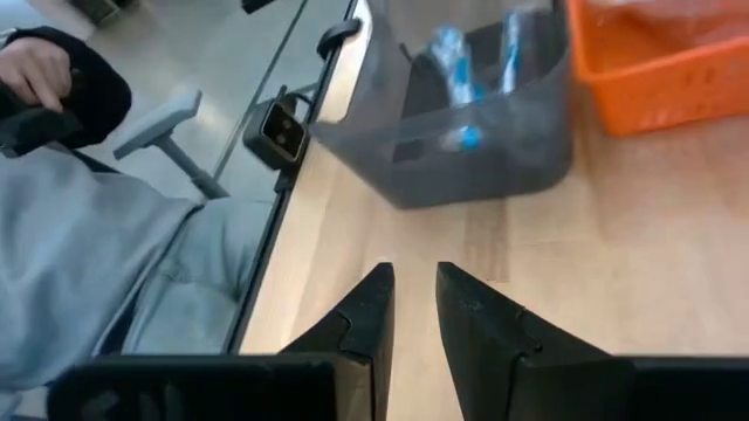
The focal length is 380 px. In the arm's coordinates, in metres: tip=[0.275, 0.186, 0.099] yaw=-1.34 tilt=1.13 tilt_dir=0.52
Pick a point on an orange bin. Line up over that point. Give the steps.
Orange bin: at (687, 54)
Where the gripper would land: (511, 368)
Offset right in the picture ≈ 0.109 m
Offset up in the picture ≈ 0.093 m
Picture right, in the arm's axes = (cos(yaw), sin(yaw)) = (cos(-1.34), sin(-1.34)) = (0.229, -0.973)
Picture up, in the arm's axes = (-sin(yaw), cos(yaw)) = (0.973, 0.229)
Move = offset right × picture right + offset up × picture up = 0.109 × (0.229, -0.973) + 0.093 × (0.973, 0.229) = (0.115, -0.085) m
New position = tip + move = (0.275, 0.186) + (0.115, -0.085) = (0.390, 0.101) m
Length of the move = √(0.115² + (-0.085)²) = 0.143 m
Already lined up (within 0.02 m)? 0.143 ≥ 0.02, so no
